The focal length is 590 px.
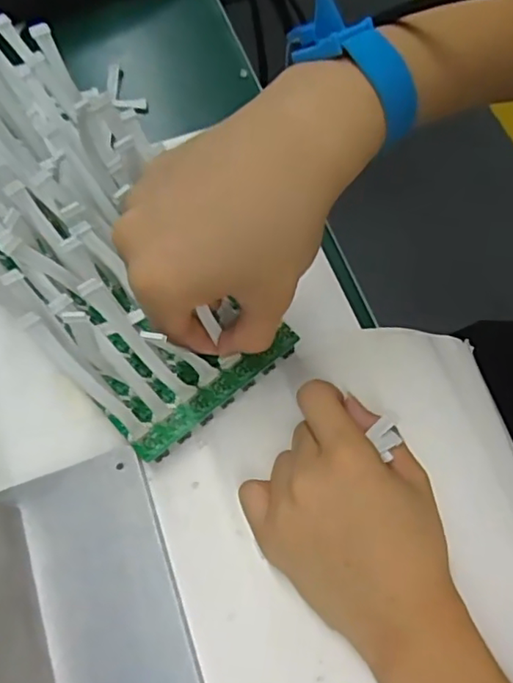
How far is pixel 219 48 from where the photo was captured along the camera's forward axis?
0.491m

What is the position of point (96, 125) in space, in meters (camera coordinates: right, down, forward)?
(-0.078, -0.109, 0.339)

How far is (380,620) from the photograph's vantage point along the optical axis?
254 mm

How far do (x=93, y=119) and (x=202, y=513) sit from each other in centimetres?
21.6

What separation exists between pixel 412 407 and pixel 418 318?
0.703 meters

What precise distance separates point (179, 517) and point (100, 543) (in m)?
0.042

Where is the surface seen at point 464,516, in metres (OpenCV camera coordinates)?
(0.123, 0.104, 0.316)

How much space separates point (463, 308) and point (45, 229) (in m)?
0.835

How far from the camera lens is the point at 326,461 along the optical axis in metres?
0.271

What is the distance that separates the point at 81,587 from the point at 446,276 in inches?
32.77

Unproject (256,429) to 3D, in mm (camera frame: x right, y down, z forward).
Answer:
(3, 54, 345)

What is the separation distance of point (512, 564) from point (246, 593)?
150 mm

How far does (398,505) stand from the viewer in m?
0.265

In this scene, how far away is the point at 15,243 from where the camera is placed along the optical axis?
0.303 metres

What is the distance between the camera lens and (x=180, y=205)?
257mm

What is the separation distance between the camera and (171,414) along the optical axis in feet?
1.103

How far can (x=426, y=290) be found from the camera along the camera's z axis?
39.40 inches

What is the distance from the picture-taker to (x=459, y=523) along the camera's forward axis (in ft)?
1.031
